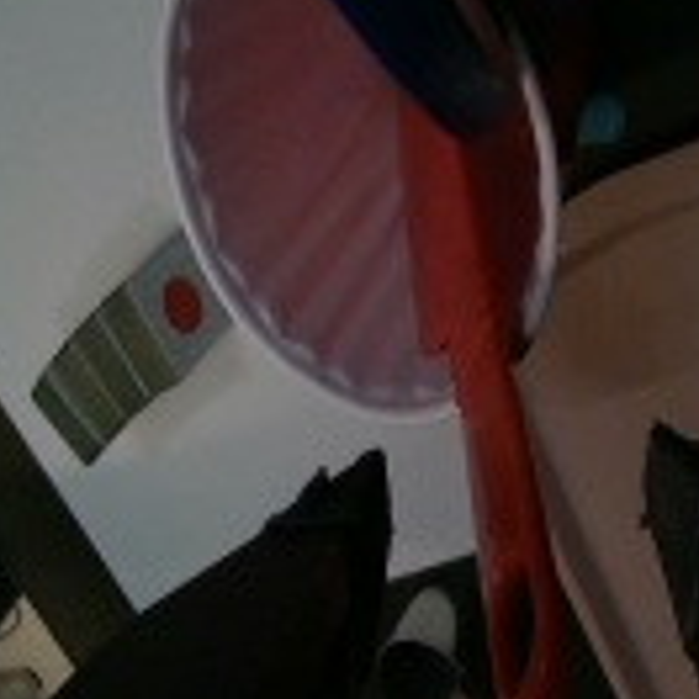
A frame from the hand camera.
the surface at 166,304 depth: 350 millimetres
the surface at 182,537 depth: 461 millimetres
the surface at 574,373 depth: 309 millimetres
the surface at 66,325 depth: 433 millimetres
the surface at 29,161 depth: 401 millimetres
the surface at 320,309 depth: 230 millimetres
